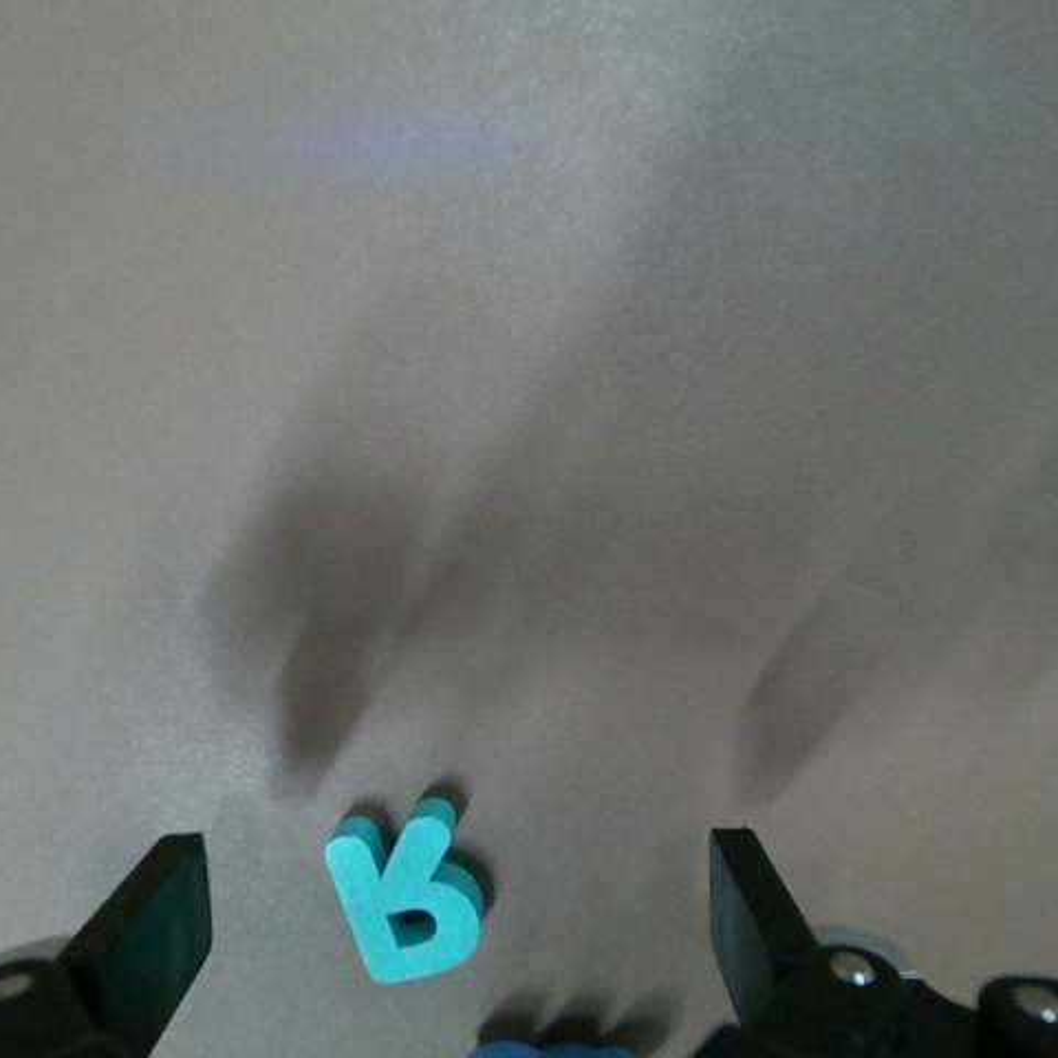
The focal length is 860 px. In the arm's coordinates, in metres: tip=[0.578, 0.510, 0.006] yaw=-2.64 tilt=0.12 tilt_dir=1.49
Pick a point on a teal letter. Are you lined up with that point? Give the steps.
Teal letter: at (411, 902)
Where the gripper would land: (460, 840)
Gap right in the picture ≈ -0.010 m
Gap up in the picture ≈ -0.013 m
Picture right, in the arm's axes = (cos(yaw), sin(yaw)) = (cos(-2.64), sin(-2.64)) = (-0.877, -0.481)
Picture up, in the arm's axes = (-sin(yaw), cos(yaw)) = (0.481, -0.877)
Move = gap right * picture right + gap up * picture up = -0.010 * (-0.877, -0.481) + (-0.013) * (0.481, -0.877) = (0.003, 0.016) m
New position = tip + move = (0.578, 0.510) + (0.003, 0.016) = (0.581, 0.526) m
Distance to move = sqrt(0.003^2 + 0.016^2) = 0.016 m
Lined up (within 0.02 m)? 0.016 < 0.02, so yes
